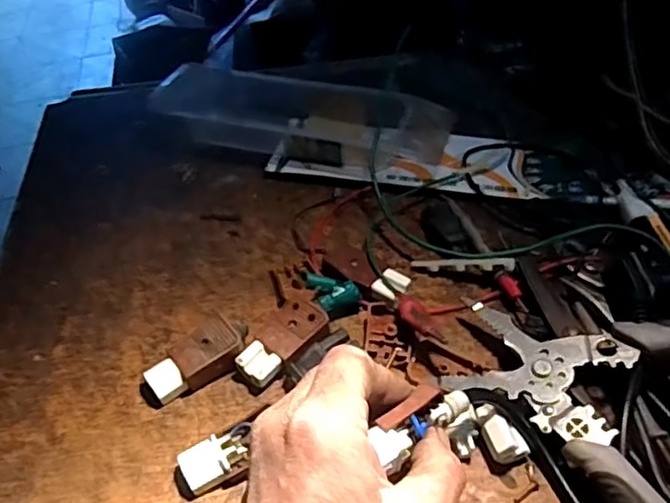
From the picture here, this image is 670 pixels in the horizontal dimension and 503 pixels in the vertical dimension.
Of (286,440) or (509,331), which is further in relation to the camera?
(509,331)

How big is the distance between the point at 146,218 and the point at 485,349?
0.888 feet

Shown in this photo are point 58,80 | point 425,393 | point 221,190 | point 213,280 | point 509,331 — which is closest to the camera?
point 425,393

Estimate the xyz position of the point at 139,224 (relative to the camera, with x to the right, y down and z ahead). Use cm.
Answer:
(-15.1, -2.0, 47.4)

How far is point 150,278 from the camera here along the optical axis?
1.422ft

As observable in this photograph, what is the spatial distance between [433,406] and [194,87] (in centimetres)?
36.8

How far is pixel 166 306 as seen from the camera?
1.360 feet

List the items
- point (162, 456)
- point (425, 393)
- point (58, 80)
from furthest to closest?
point (58, 80), point (162, 456), point (425, 393)

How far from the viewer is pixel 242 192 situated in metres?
0.503

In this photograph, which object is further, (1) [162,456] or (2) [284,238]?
(2) [284,238]

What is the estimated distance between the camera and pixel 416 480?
255mm

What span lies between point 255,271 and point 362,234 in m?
0.085

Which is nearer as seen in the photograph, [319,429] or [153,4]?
[319,429]

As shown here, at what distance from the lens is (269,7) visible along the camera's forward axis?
1.781 meters

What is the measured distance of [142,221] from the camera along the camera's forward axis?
47.8cm

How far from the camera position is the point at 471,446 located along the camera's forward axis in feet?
1.082

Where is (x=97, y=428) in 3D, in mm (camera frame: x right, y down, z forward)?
(-137, 102, 349)

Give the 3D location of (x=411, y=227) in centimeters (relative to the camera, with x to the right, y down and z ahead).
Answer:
(5.7, -1.8, 47.1)

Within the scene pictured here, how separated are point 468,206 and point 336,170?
0.109 metres

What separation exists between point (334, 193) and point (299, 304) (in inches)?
5.54

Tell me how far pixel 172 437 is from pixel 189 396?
0.090ft

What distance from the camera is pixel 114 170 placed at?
522 mm

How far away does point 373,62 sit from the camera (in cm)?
63.9
